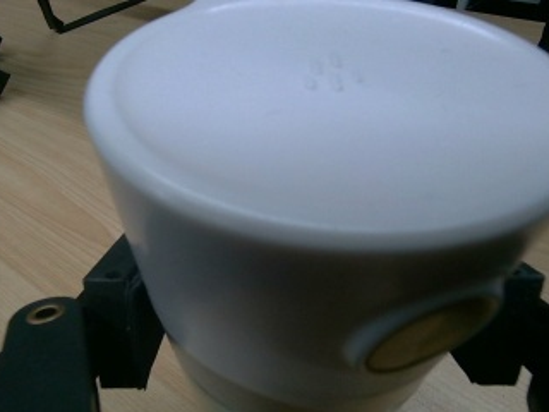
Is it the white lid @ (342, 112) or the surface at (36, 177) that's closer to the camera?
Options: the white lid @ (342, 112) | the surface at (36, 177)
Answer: the white lid @ (342, 112)
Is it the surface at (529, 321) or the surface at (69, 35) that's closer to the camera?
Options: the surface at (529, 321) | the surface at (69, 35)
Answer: the surface at (529, 321)
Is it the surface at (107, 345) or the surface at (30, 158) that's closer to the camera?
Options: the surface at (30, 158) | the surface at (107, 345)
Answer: the surface at (107, 345)
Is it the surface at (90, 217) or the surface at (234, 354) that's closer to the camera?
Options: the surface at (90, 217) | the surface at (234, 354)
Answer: the surface at (234, 354)
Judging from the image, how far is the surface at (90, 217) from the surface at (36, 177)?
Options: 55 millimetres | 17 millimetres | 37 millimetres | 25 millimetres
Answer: 55 millimetres
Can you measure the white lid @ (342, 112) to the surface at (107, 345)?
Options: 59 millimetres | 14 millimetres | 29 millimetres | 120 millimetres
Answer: 59 millimetres
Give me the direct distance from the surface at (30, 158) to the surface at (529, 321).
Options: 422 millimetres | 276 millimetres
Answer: 276 millimetres
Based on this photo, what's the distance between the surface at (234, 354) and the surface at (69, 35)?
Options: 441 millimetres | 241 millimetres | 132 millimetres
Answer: 441 millimetres
